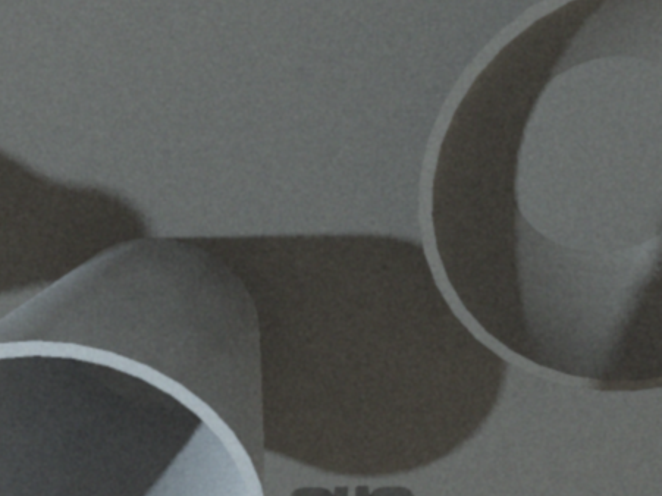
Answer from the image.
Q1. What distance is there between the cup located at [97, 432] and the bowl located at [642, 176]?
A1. 6.4 inches

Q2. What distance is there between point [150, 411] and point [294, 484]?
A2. 2.0 inches

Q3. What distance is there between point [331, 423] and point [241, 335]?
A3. 2.4 inches

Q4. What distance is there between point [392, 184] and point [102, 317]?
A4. 3.4 inches

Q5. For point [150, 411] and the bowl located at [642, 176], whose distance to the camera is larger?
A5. point [150, 411]

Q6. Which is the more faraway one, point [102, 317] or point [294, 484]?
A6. point [294, 484]

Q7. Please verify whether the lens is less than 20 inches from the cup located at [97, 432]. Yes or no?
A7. yes

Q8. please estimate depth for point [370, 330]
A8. 9.1 inches

